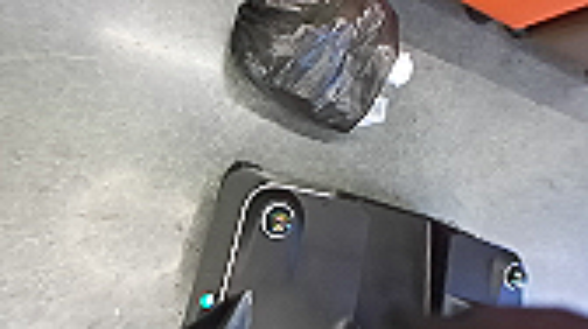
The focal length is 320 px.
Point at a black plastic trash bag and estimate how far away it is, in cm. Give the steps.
Pixel: (309, 64)
Edge pixels: (243, 66), (393, 66)
Apparent span = 393 - 243 = 150 px
Real span: about 30.2 cm
Depth = focal length * real span / apparent span = 320 * 30.2 / 150 = 64.4 cm
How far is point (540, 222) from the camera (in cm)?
117.0
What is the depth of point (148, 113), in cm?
70.6
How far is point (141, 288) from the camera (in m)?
0.721
